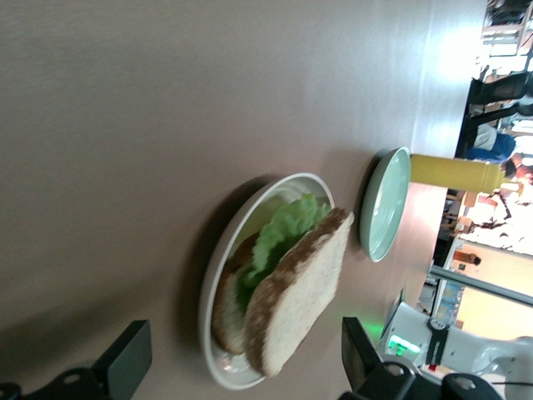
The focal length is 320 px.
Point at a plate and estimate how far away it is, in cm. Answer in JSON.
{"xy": [386, 220], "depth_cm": 60.5}
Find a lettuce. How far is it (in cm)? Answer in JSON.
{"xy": [295, 218], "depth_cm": 26.8}
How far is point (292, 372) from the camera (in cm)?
43.2
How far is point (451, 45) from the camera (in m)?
0.816
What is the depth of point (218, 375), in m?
0.247
